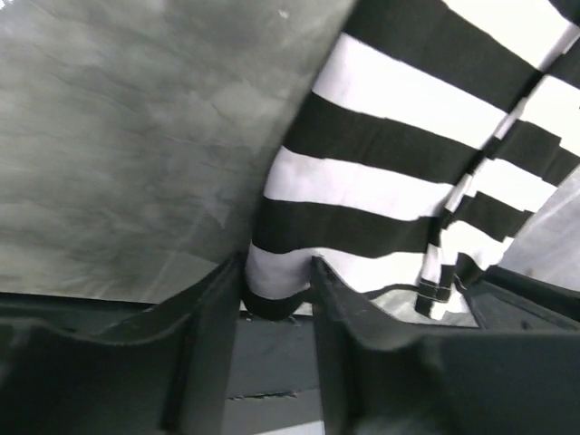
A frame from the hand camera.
lens-to-point at [428, 291] distance (inches): 8
camera-to-point at [546, 311] distance (inches): 7
depth to the point at [134, 258] (inches): 5
the point at [301, 130] distance to camera (inches): 5
depth reading for the point at [308, 410] (inches): 11
